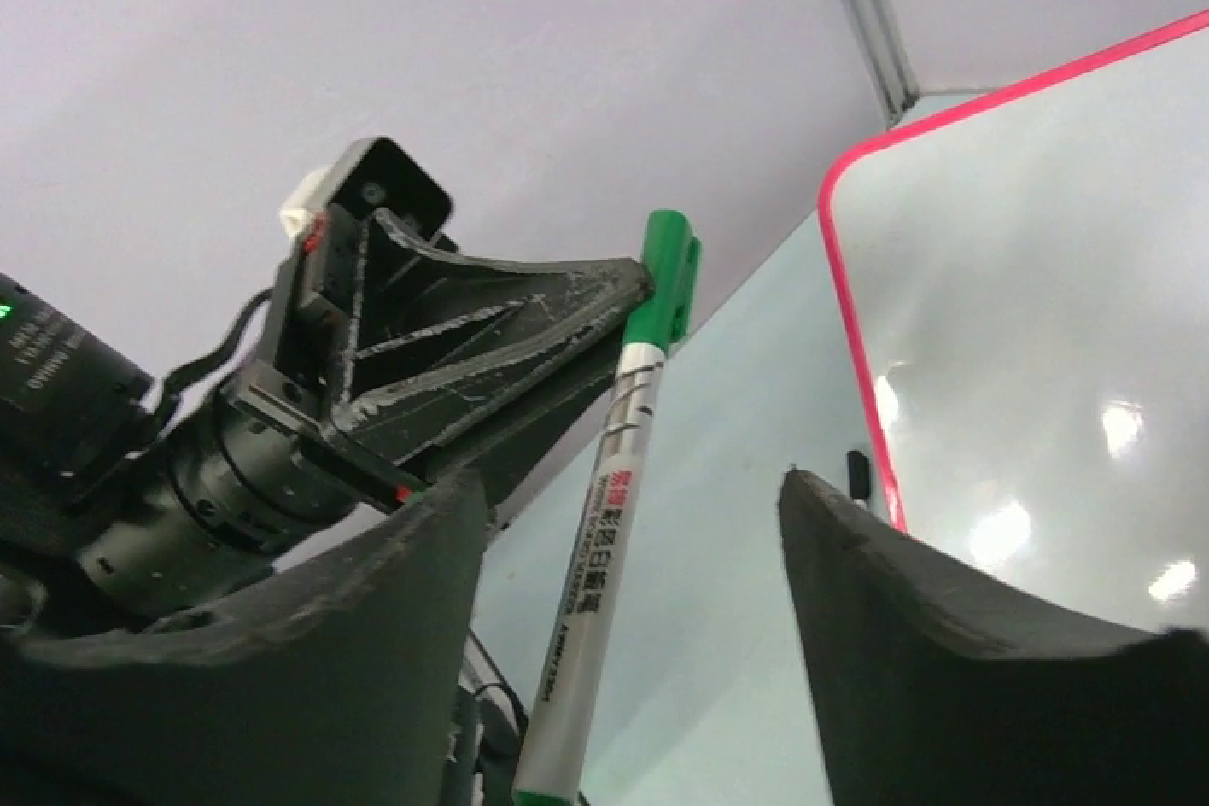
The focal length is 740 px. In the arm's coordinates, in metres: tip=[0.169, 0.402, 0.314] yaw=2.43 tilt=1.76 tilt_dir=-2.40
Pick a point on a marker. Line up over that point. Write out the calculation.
Marker: at (555, 741)
Where the gripper would land: (631, 488)
Offset right in the picture ≈ -0.018 m
Offset up in the picture ≈ -0.046 m
Picture right, in the arm's axes = (cos(yaw), sin(yaw)) = (cos(2.43), sin(2.43)) = (-0.757, 0.653)
Picture up, in the arm's axes = (-sin(yaw), cos(yaw)) = (-0.653, -0.757)
Move = offset right · picture right + offset up · picture up = -0.018 · (-0.757, 0.653) + (-0.046) · (-0.653, -0.757) = (0.044, 0.023) m
New position = tip + move = (0.169, 0.402) + (0.044, 0.023) = (0.213, 0.425) m
Distance to move = √(0.044² + 0.023²) = 0.050 m
Lined up before the move (within 0.02 m)? 0.050 ≥ 0.02, so no
